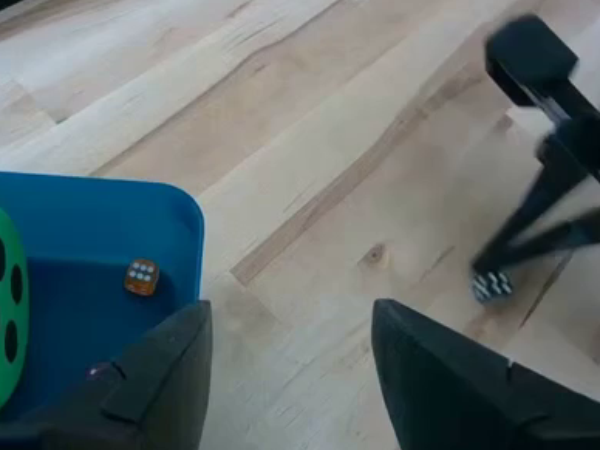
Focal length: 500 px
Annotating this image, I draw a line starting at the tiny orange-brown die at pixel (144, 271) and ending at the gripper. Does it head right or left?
right

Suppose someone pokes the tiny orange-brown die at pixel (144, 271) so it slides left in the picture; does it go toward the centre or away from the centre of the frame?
away from the centre

